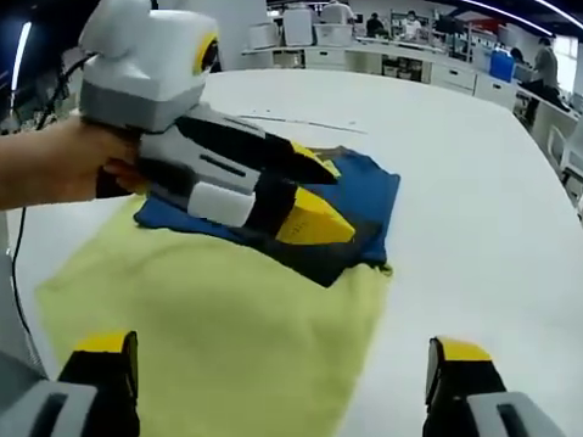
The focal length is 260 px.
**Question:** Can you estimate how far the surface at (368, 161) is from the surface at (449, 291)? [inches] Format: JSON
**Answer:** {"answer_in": 8.5}

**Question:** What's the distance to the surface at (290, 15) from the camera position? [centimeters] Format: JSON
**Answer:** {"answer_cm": 187.2}

